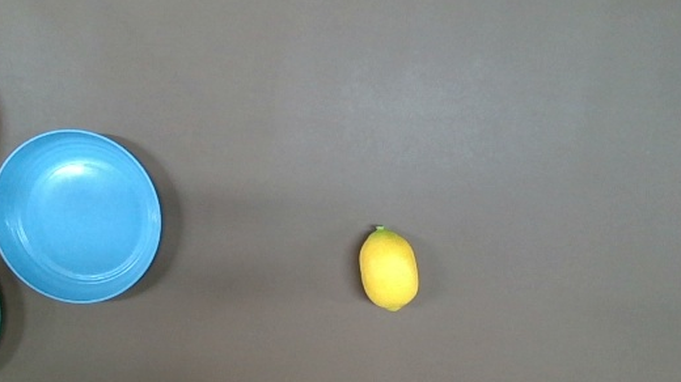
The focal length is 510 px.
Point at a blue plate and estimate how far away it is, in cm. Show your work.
Position in the image: (76, 215)
Opposite edges: (75, 130), (75, 302)
Apparent span = 302 - 130 = 172 px
Physical span: about 19.8 cm
Depth = focal length * physical span / apparent span = 510 * 19.8 / 172 = 58.7 cm
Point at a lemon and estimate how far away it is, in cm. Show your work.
Position in the image: (388, 258)
Opposite edges: (388, 229), (388, 309)
Apparent span = 309 - 229 = 80 px
Physical span: about 8.7 cm
Depth = focal length * physical span / apparent span = 510 * 8.7 / 80 = 55.5 cm
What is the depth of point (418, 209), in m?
0.575
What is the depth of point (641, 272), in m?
0.571
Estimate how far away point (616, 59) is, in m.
0.539
